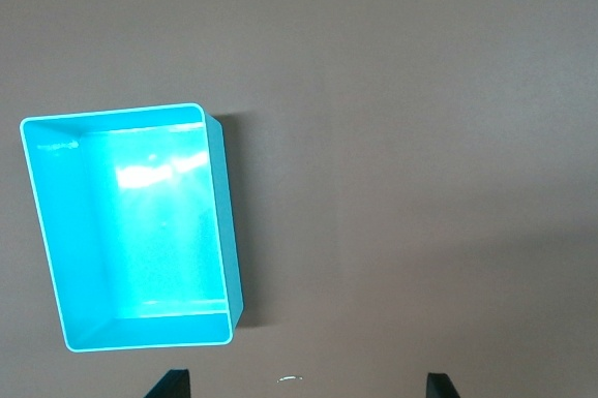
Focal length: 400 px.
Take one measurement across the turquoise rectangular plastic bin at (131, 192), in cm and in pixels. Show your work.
Physical size ≈ 25.3 cm
Edge pixels: (44, 240), (231, 218)
Size in the image = sqrt((231 - 44)^2 + (240 - 218)^2) = 188 px
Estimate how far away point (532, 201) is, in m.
0.60
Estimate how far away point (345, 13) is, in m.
0.56
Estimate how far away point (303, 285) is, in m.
0.64
